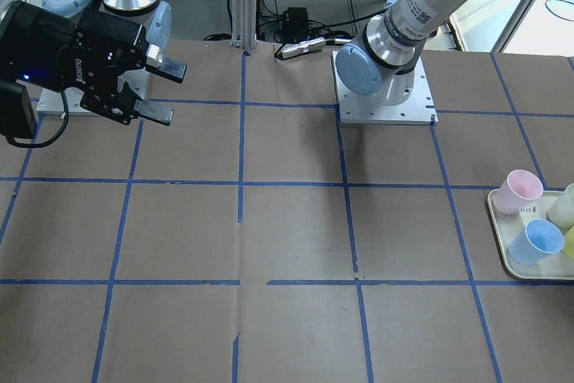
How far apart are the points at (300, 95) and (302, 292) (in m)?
0.53
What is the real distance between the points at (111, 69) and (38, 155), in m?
0.68
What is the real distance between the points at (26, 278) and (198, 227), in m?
0.35
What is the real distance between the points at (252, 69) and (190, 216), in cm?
47.7
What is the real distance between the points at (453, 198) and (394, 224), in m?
0.16
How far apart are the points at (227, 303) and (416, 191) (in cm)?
50.1
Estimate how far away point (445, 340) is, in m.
0.81
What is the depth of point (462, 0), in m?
0.71
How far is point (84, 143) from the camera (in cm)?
100.1
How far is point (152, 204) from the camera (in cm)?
93.5
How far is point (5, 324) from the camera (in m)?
0.79
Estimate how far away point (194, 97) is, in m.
1.09
